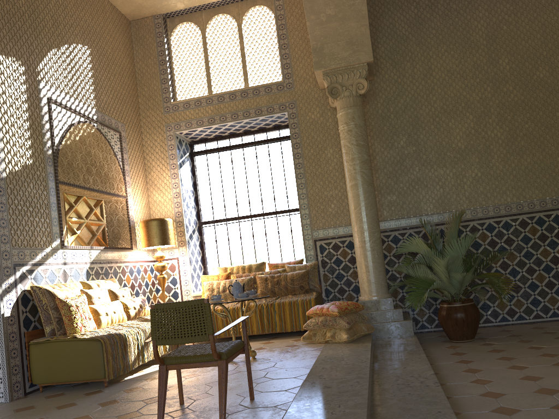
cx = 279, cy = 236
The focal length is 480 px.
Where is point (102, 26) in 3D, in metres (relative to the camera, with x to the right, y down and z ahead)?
(-3.92, -4.66, 10.71)

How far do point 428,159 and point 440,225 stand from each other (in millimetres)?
1458

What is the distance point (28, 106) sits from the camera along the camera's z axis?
796 cm

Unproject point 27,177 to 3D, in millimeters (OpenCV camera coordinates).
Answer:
(-4013, -939, 7700)

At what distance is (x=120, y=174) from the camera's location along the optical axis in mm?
10601

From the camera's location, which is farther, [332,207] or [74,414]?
[332,207]

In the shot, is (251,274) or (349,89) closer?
(349,89)

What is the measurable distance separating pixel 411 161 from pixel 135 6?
7453 millimetres

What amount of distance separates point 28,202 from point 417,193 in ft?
24.9

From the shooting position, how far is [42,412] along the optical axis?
5918mm

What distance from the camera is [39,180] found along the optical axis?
7977mm

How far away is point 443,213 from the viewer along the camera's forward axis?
34.3 feet

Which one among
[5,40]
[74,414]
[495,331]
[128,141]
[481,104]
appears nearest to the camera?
[74,414]

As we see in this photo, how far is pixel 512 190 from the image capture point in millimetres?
10214

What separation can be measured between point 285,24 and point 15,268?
7957mm

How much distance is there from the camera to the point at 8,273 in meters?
7.04

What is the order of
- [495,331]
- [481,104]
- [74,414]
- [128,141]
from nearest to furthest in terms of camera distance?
[74,414] → [495,331] → [481,104] → [128,141]

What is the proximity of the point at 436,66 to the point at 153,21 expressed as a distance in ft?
22.7

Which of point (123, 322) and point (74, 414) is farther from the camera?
point (123, 322)

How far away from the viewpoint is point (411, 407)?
5.00 metres

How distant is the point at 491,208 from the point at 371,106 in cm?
342

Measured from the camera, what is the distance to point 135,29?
12088 millimetres

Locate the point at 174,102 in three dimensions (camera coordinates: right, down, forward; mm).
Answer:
(-2560, -3258, 11776)
